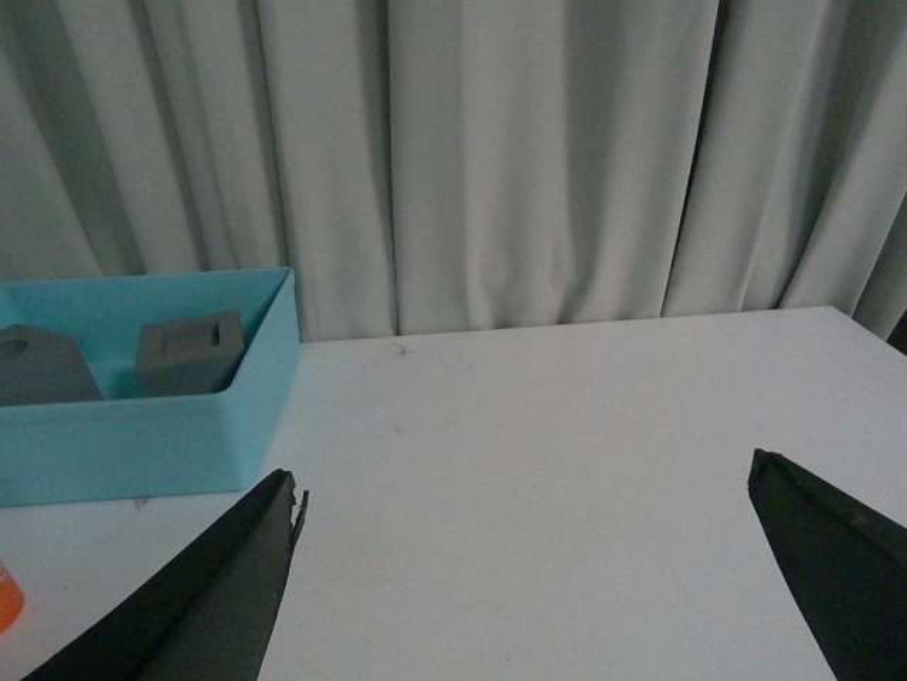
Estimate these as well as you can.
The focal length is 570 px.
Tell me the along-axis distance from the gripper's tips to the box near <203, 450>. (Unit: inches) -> 10.0
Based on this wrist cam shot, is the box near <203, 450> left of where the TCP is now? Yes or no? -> Yes.
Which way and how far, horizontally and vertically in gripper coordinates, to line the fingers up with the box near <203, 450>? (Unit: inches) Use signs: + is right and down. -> [-7.9, 8.4]
